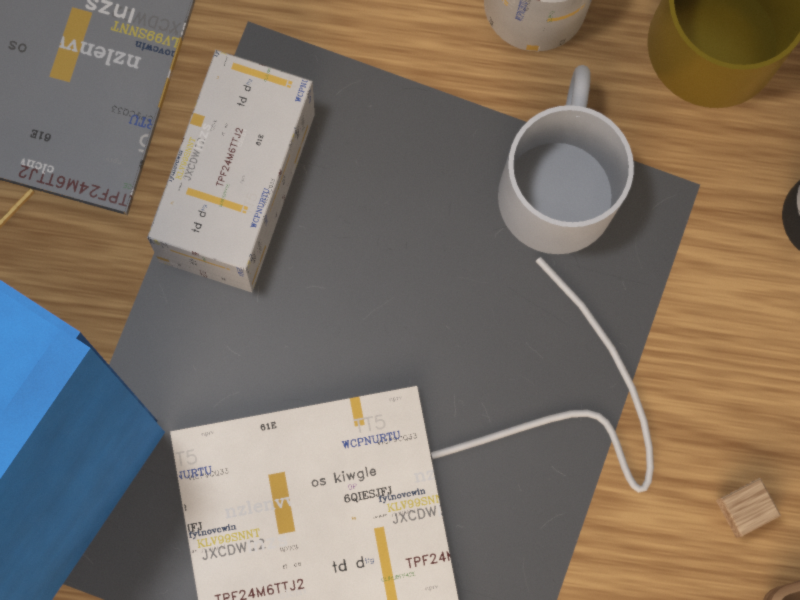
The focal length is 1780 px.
The distance of the block at x=748, y=508 from the box at x=233, y=171 is about 38cm.
The distance of the mug at x=565, y=174 from point x=436, y=77 is about 11cm.
The distance of point x=57, y=154 from point x=191, y=490 is about 23cm.
The distance of point x=163, y=76 from point x=607, y=71 is about 29cm.
The distance of point x=327, y=259 from point x=503, y=178 is about 13cm.
The box at x=233, y=171 is at a depth of 108cm.
